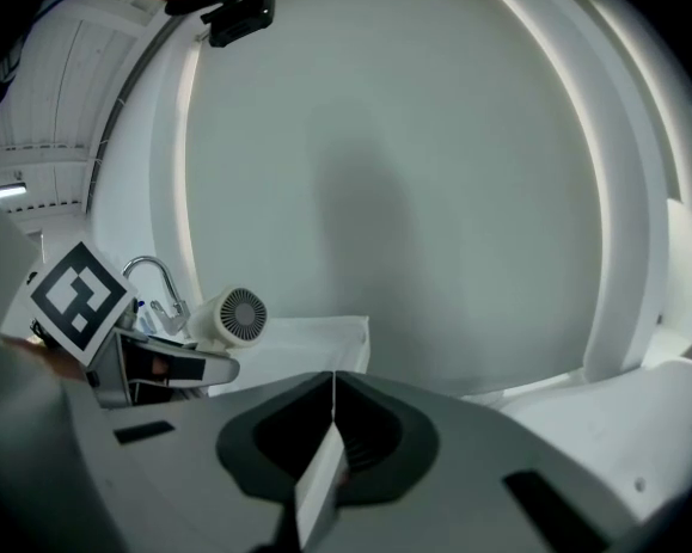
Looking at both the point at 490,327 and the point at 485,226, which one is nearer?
the point at 485,226

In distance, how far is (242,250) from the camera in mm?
540

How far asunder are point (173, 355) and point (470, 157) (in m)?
0.599

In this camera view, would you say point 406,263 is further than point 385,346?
No

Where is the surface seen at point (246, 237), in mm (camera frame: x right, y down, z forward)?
(-317, -128, 525)

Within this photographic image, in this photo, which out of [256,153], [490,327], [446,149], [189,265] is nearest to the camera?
[446,149]

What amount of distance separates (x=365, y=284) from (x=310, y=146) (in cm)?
40.1

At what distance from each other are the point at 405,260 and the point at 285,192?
1.222ft

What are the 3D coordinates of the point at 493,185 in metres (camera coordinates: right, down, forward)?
(0.351, -0.215, 0.339)

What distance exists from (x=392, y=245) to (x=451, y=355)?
0.348 meters

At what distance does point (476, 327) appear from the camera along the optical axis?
41.6cm

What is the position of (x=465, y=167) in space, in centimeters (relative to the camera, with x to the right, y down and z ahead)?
(28.2, -25.4, 34.7)

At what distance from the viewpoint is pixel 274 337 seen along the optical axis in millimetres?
344

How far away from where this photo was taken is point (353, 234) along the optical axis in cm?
44.3

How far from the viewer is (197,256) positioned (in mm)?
613

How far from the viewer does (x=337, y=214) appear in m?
0.442

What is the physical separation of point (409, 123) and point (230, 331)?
0.538m

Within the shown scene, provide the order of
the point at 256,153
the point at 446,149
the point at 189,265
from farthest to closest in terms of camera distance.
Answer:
the point at 189,265, the point at 256,153, the point at 446,149

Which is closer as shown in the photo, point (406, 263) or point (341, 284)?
point (406, 263)

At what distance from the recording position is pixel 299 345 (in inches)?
12.96

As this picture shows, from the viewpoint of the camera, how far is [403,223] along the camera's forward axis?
1.346ft

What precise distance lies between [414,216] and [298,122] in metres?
0.415

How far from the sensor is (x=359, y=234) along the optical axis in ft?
1.444
